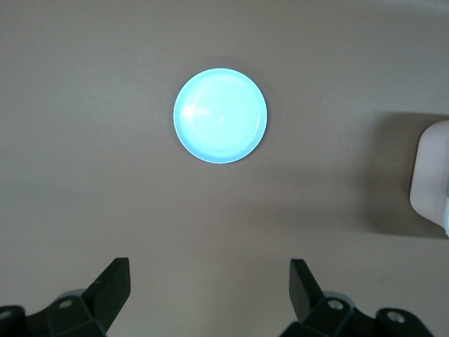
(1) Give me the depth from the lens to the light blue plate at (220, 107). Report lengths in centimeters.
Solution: 54.7
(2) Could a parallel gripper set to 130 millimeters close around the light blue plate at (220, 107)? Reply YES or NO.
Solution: NO
